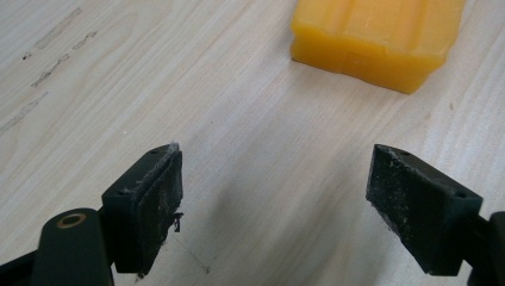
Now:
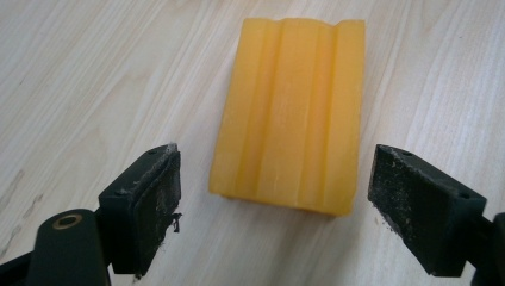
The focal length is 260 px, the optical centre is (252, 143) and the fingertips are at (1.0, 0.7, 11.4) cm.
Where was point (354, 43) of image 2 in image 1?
out of view
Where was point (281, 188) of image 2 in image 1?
[373, 25]
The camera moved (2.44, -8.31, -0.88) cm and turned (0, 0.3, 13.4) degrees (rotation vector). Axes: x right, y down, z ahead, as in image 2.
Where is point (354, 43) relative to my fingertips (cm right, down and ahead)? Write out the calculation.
In image 1: out of view, so can't triangulate
Depth ≈ 13.7 cm
Right of the camera = (x − centre x) × depth ÷ focal length = (354 − 252) × 13.7 ÷ 260 = 5.4 cm
Down from the camera = (y − centre y) × depth ÷ focal length = (43 − 143) × 13.7 ÷ 260 = -5.3 cm
Offset = (right, down, depth) − fingertips = (5.4, -5.3, 13.7) − (1.0, 0.7, 11.4) = (4.4, -6.0, 2.3) cm
Between the fingers? no
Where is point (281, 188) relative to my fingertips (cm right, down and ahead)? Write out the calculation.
In image 1: (373, 25)
Lens distortion: small
Without the rotation = (373, 25) rotated by (0, -0.3, -13.4) degrees = (341, 1)
Disparity in y = 1 − 188 = -187 px
Pixels from centre = 1 − 143 = -142 px
Depth = (focal length × move down − pixels from centre × move ahead) ÷ disparity = (260 × (-8.31) − (-142) × (-0.88)) ÷ (-187) = (-2160.6 − 124.96) ÷ (-187) = -2285.56 ÷ (-187) = 12.2 cm
Right of the camera = (x − centre x) × depth ÷ focal length = (281 − 252) × 12.2 ÷ 260 = 1.4 cm
Down from the camera = (y − centre y) × depth ÷ focal length = (188 − 143) × 12.2 ÷ 260 = 2.1 cm
Offset = (right, down, depth) − fingertips = (1.4, 2.1, 12.2) − (1.0, 0.7, 11.4) = (0.4, 1.4, 0.8) cm
Between the fingers? maybe
